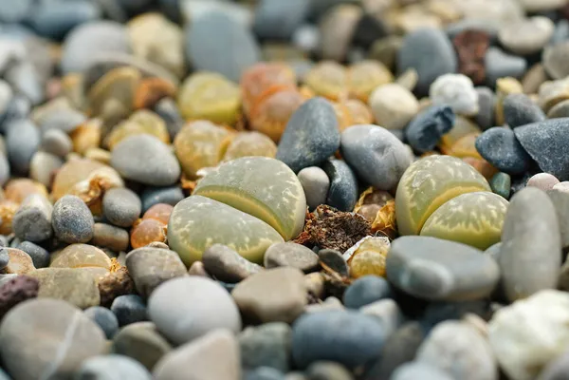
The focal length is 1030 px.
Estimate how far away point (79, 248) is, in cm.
22.5
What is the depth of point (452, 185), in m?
0.216
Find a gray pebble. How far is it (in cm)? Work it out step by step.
Position in the image: (375, 155)
Endpoints: (345, 130), (400, 176)
Size in the image = sqrt((400 - 345)^2 + (176 - 130)^2) = 72 px
Physical size: about 1.6 cm
Depth = focal length * physical size / size in the image = 1030 * 1.6 / 72 = 22.9 cm
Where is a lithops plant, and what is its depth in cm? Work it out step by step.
Position in the image: (239, 210)
Endpoints: (168, 236), (302, 187)
Size in the image = sqrt((302 - 168)^2 + (236 - 187)^2) = 143 px
Physical size: about 3.0 cm
Depth = focal length * physical size / size in the image = 1030 * 3.0 / 143 = 21.6 cm
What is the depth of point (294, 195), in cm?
21.8
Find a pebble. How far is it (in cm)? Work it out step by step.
Position in the image: (526, 245)
Endpoints: (525, 296), (534, 187)
Size in the image = sqrt((534 - 525)^2 + (296 - 187)^2) = 109 px
Physical size: about 2.0 cm
Depth = focal length * physical size / size in the image = 1030 * 2.0 / 109 = 18.9 cm
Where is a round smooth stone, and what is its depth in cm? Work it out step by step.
Position in the image: (440, 269)
Endpoints: (387, 259), (498, 279)
Size in the image = sqrt((498 - 387)^2 + (279 - 259)^2) = 113 px
Physical size: about 2.0 cm
Depth = focal length * physical size / size in the image = 1030 * 2.0 / 113 = 18.2 cm
